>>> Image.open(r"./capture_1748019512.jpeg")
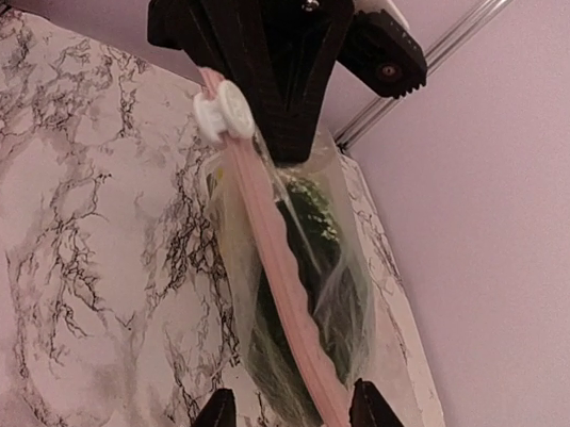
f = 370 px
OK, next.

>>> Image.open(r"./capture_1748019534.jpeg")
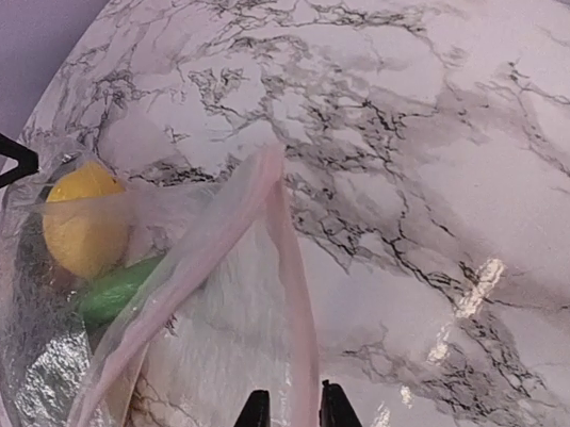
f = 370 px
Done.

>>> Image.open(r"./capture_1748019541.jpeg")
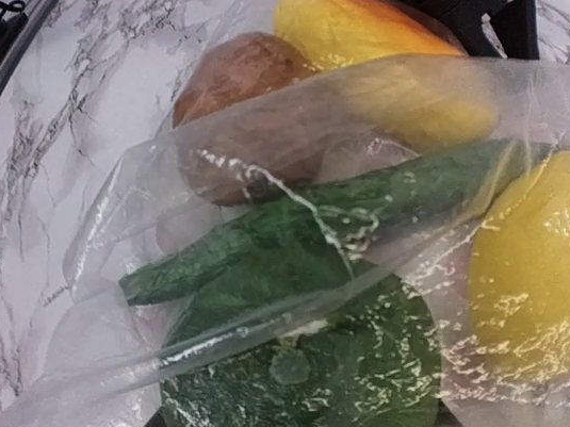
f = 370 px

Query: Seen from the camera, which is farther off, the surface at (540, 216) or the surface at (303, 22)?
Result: The surface at (303, 22).
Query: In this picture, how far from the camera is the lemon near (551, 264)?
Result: ~90 mm.
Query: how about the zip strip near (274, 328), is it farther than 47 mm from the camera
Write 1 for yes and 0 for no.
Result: 1
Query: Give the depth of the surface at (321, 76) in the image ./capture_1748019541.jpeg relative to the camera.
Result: ~128 mm.
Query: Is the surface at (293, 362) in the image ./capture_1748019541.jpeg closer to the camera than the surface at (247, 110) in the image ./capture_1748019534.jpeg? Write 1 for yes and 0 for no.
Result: 1
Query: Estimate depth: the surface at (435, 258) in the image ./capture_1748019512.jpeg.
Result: ~572 mm.
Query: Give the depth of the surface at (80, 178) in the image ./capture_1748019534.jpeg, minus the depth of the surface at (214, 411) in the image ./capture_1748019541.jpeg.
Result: 185 mm.
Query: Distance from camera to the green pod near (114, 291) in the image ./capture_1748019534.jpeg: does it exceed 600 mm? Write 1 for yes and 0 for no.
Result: 0
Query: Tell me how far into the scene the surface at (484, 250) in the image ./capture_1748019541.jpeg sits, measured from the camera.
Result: ~102 mm.
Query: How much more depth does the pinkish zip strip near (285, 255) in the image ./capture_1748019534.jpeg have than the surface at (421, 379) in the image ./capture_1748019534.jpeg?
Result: ~54 mm.
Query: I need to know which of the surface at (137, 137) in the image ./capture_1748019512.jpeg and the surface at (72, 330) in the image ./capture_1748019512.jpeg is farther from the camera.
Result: The surface at (137, 137) in the image ./capture_1748019512.jpeg.
